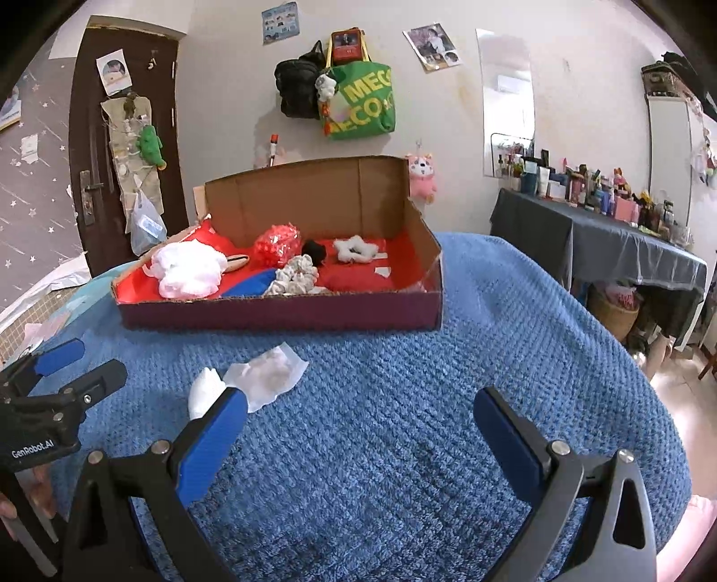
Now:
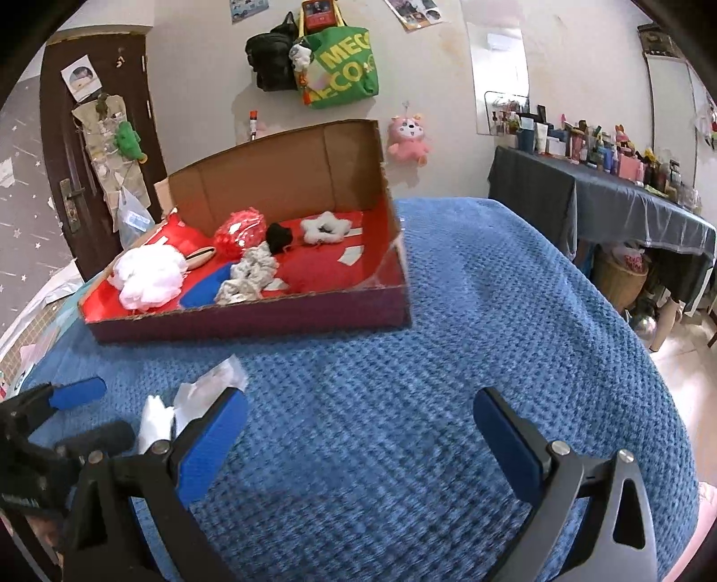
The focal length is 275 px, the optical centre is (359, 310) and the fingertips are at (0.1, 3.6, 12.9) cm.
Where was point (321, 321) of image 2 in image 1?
[366, 319]
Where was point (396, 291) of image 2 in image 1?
[435, 296]
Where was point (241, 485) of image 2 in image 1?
[302, 447]
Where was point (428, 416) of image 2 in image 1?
[460, 391]
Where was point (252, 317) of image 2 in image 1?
[304, 311]
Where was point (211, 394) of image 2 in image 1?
[266, 373]
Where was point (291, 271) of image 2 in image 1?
[332, 279]
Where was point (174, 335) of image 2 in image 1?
[217, 324]
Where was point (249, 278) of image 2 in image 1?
[295, 282]
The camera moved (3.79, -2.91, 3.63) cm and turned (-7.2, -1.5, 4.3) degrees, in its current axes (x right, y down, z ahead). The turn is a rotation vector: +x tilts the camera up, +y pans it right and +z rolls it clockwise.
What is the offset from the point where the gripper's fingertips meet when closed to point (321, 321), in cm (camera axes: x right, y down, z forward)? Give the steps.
Match in image 1: (366, 319)
Lens distortion: small
With the camera's turn undone = (366, 319) rotated by (7.2, 1.5, -4.3) degrees = (373, 284)
Shift in x = 373 - 321 = 52 px
Pixels from centre = 373 - 359 = 14 px
Depth = (focal length × move right - pixels from centre × move ahead) / shift = (275 × 3.79 - 14 × 3.63) / 52 = (1042.25 - 50.82) / 52 = 991.43 / 52 = 19.1 cm
Right of the camera = (x - centre x) × depth / focal length = (321 - 359) × 19.1 / 275 = -2.6 cm
Down from the camera = (y - centre y) × depth / focal length = (321 - 310) × 19.1 / 275 = 0.8 cm
Offset = (right, down, depth) - fingertips = (-2.6, 0.8, 19.1) - (0.1, 3.6, 12.9) = (-2.7, -2.8, 6.2) cm
If I closed now, would that point be between the fingertips? no
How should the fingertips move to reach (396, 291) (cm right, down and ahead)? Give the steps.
Match in image 1: (435, 296)
Lens distortion: small
With the camera's turn undone = (435, 296) rotated by (7.2, 1.5, -4.3) degrees = (441, 255)
Shift in x = 441 - 396 = 45 px
Pixels from centre = 441 - 359 = 82 px
Depth = (focal length × move right - pixels from centre × move ahead) / shift = (275 × 3.79 - 82 × 3.63) / 45 = (1042.25 - 297.66) / 45 = 744.59 / 45 = 16.5 cm
Right of the camera = (x - centre x) × depth / focal length = (396 - 359) × 16.5 / 275 = 2.2 cm
Down from the camera = (y - centre y) × depth / focal length = (291 - 310) × 16.5 / 275 = -1.1 cm
Offset = (right, down, depth) - fingertips = (2.2, -1.1, 16.5) - (0.1, 3.6, 12.9) = (2.1, -4.7, 3.6) cm
If I closed now, would that point be between the fingertips? no
